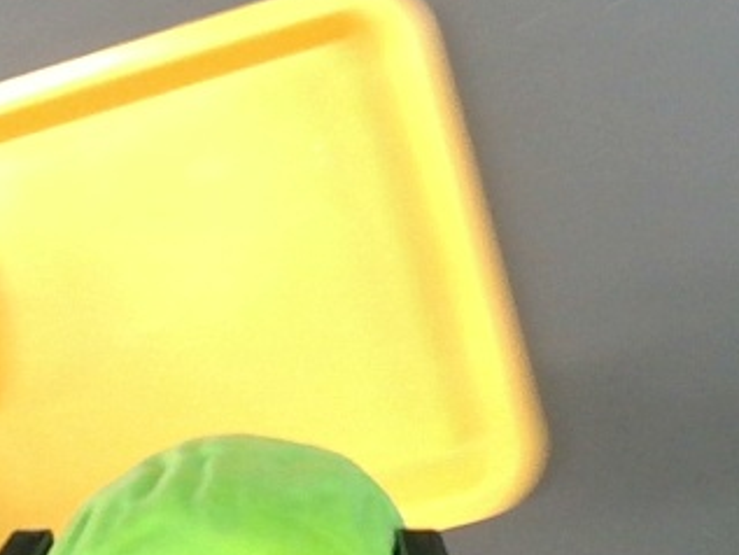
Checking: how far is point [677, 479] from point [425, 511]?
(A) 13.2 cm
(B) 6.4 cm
(A)

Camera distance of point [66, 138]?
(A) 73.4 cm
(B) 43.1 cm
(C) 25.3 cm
(B)

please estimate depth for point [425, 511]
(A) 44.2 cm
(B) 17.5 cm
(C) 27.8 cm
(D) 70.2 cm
(A)

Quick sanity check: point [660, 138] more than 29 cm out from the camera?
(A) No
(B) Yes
(B)

